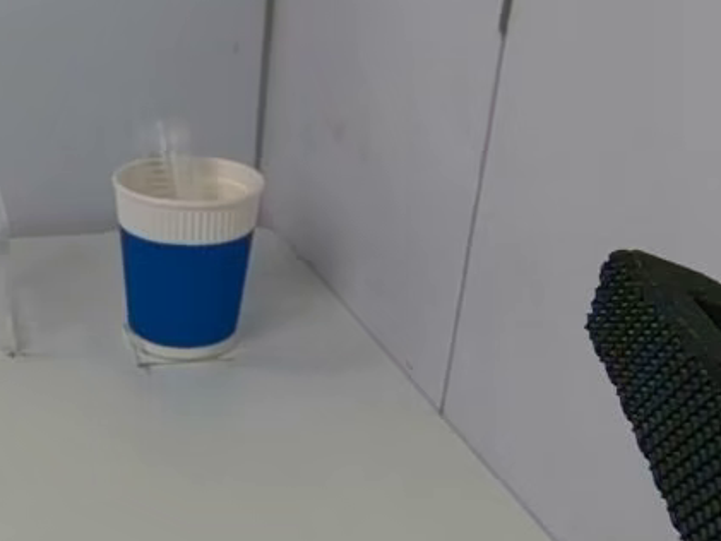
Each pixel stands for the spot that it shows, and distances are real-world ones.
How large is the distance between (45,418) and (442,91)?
0.237 metres

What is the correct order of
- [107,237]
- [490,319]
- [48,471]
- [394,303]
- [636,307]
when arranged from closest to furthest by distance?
1. [636,307]
2. [48,471]
3. [490,319]
4. [394,303]
5. [107,237]

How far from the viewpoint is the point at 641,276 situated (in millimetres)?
128

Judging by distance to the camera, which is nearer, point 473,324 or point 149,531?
point 149,531

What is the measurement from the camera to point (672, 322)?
120 millimetres

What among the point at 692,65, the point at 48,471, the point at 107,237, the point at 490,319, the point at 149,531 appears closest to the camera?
the point at 692,65

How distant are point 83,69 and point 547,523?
41.8 cm

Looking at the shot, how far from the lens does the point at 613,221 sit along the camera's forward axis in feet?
1.406

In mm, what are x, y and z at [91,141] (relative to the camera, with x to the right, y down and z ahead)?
(-179, -87, 734)

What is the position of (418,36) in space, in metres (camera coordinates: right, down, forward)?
(0.024, -0.110, 0.559)

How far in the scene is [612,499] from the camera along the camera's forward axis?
0.433m

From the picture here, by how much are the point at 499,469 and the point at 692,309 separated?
395 mm

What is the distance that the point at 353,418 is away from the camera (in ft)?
1.773

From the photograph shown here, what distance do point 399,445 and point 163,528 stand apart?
0.129 meters

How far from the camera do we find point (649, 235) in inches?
16.19

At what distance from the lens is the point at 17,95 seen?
70.3 cm

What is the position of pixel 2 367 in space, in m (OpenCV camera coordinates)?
(-0.181, 0.049, 0.544)

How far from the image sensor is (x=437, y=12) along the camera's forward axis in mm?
544

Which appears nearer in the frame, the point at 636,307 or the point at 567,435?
the point at 636,307

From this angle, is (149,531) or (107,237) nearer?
(149,531)

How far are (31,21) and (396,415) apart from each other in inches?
13.69

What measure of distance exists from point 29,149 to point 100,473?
322mm

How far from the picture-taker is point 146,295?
0.559 meters
